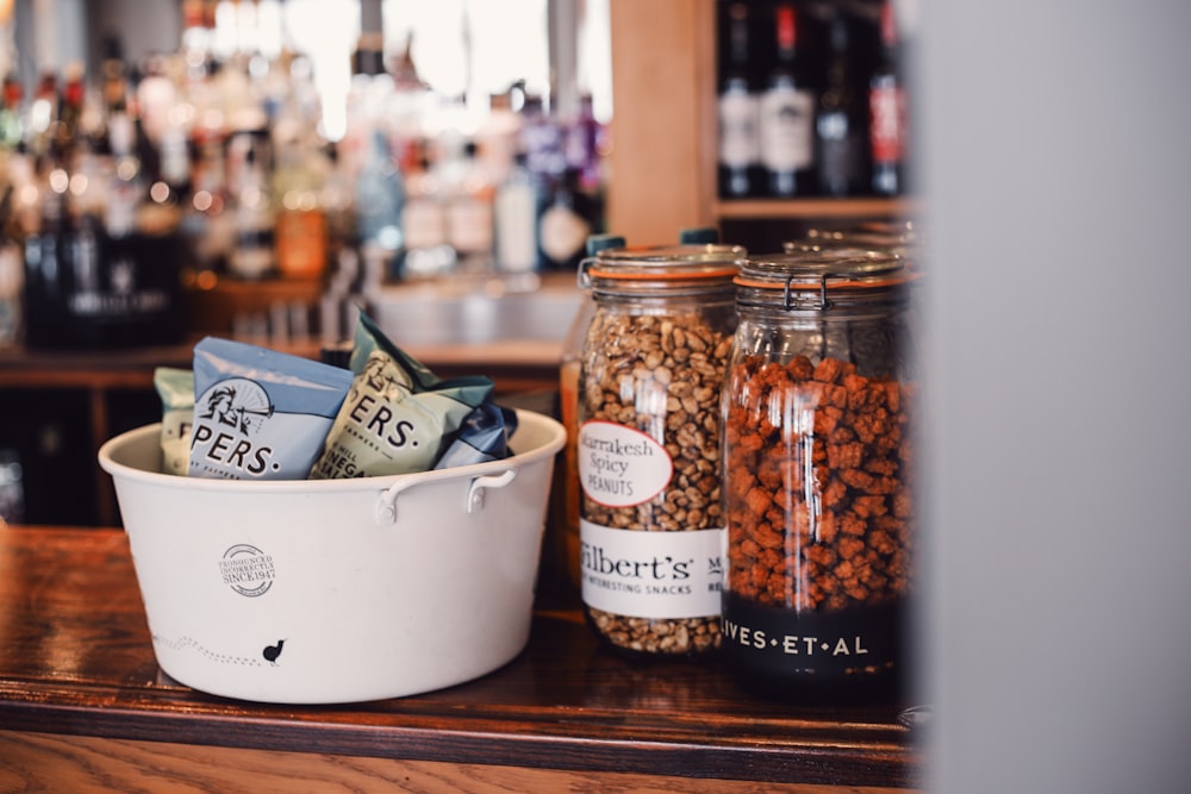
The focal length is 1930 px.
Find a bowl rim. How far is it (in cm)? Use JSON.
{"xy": [341, 483], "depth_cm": 121.1}
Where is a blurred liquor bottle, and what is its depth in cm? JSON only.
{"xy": [841, 117], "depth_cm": 276.2}
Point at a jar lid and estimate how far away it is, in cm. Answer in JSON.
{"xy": [822, 276], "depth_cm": 122.9}
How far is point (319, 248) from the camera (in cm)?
375.6
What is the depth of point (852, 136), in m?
2.739
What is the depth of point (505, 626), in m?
1.333
